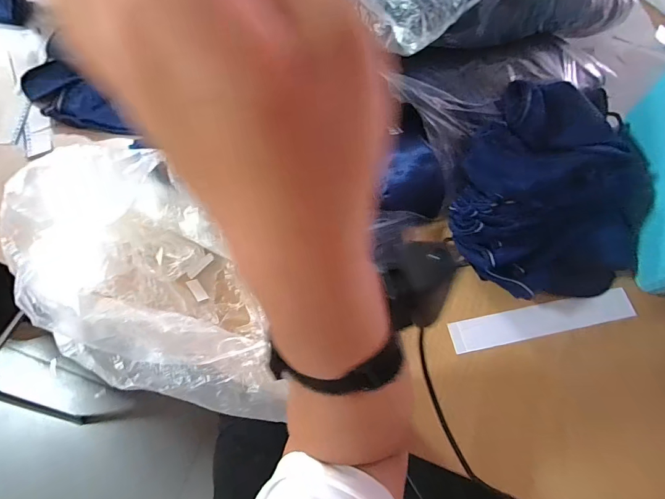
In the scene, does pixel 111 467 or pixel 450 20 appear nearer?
pixel 450 20

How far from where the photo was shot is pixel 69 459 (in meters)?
1.053

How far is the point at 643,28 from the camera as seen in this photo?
57.8 centimetres

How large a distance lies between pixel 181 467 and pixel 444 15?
1.302m

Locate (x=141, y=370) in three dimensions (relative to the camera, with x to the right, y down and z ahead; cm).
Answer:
(-19.7, 12.5, 38.0)

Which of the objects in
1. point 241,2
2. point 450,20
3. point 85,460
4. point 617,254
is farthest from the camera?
point 85,460

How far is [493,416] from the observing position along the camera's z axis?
0.385 meters

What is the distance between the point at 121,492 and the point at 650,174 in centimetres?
141.1

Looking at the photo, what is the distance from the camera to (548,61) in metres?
0.436

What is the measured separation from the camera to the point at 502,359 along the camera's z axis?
40.2cm

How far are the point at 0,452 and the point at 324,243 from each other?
137.1cm

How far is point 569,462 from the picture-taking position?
1.227 feet

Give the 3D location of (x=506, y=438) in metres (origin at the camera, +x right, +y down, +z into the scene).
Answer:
(0.178, 0.194, 0.377)

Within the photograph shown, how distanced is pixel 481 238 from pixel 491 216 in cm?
2.5

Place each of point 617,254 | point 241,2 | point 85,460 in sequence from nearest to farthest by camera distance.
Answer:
point 241,2 → point 617,254 → point 85,460

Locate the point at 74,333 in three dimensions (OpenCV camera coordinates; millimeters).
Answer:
(-256, 83, 364)

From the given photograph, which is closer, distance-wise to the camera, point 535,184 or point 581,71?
point 535,184

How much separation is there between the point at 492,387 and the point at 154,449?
1108 mm

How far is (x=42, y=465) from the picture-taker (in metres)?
1.034

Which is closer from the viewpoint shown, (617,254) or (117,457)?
(617,254)

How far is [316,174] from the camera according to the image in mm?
109

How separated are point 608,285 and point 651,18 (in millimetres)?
471

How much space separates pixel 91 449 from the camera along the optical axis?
1.073 meters
